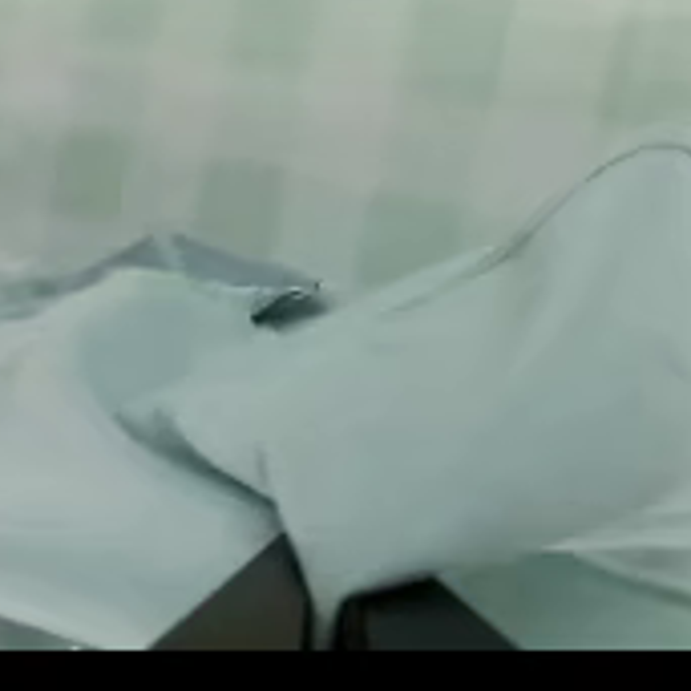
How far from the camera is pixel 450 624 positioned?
0.139 m

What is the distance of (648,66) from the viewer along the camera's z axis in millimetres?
339

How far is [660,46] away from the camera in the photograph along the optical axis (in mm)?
339

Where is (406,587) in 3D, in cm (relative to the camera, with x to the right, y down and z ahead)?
(1.0, 4.0, 15.4)

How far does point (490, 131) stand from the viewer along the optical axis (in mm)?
354

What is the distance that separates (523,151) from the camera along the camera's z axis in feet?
1.143

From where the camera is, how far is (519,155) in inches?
13.71

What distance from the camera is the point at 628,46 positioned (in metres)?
0.342

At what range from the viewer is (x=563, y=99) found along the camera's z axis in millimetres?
347

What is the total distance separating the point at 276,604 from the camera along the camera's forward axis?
14.6cm
